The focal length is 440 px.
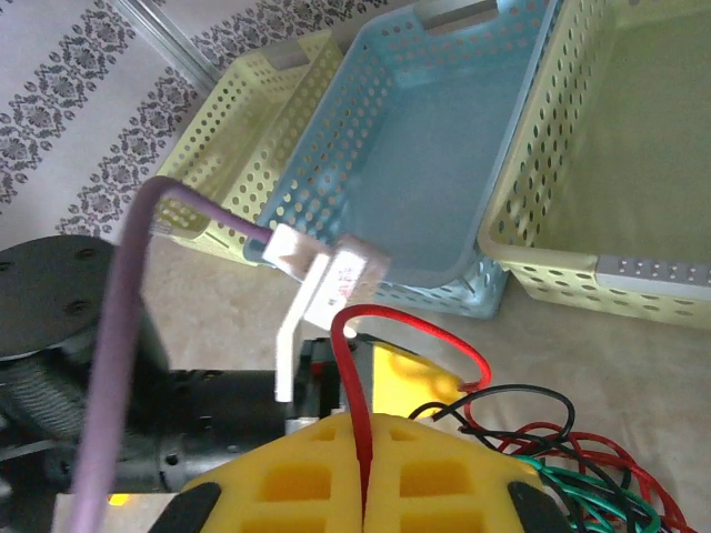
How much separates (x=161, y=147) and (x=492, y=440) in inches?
28.94

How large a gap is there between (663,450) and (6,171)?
30.85 inches

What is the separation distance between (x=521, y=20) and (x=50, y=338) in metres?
0.426

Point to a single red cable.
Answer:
(350, 379)

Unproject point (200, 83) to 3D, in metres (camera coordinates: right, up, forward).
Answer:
(-0.288, 0.348, 0.806)

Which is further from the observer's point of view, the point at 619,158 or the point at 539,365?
the point at 619,158

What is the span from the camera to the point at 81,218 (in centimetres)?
67.9

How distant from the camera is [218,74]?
806 mm

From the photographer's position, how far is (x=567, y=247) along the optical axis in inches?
11.88

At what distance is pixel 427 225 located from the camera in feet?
1.259

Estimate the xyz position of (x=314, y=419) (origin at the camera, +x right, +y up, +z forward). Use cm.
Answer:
(-1.7, -6.1, 18.1)

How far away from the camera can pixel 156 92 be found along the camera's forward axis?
0.755 meters

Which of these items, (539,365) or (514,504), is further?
(539,365)

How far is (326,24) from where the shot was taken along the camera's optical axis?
0.631m

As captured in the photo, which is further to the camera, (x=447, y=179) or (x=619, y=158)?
(x=447, y=179)

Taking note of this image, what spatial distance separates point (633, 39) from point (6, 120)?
0.752 meters

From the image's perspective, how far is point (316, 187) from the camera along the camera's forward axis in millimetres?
428

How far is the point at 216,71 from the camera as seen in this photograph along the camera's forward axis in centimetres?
80.3
